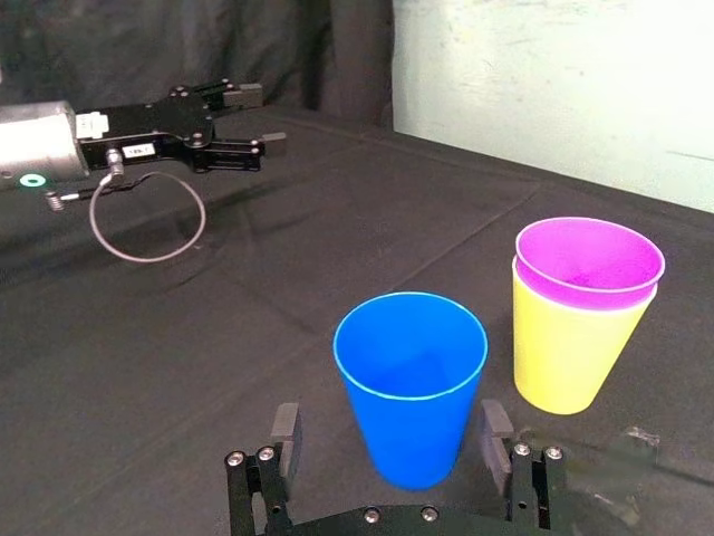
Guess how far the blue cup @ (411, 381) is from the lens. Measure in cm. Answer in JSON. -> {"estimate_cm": 23.7}
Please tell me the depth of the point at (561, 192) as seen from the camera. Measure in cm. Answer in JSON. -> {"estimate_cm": 44.7}
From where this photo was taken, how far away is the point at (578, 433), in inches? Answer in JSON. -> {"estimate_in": 9.1}
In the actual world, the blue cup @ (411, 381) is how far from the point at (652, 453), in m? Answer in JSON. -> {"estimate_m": 0.124}
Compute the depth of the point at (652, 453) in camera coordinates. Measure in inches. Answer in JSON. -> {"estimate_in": 8.6}
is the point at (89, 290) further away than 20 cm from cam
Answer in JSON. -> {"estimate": true}
